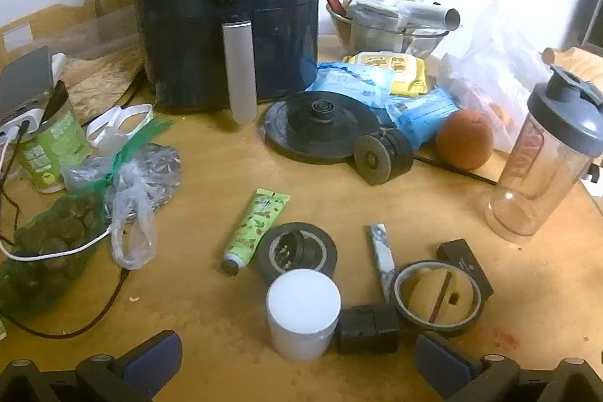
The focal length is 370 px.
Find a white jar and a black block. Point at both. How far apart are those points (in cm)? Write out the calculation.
White jar: at (301, 312), depth ≈ 25.0 cm
Black block: at (367, 329), depth ≈ 25.8 cm
Gap across the image ≈ 5.0 cm
Depth gap = 25.8 - 25.0 = 0.8 cm
Total distance = √(gap across the image² + depth gap²) = √(5.0² + 0.8²) = 5.1 cm
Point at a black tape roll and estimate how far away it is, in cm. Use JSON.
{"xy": [297, 251], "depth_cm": 31.0}
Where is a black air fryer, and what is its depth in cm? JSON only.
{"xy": [226, 10], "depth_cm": 35.0}
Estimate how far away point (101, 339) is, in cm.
27.1
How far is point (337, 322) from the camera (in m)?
0.265
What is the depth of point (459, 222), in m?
0.361
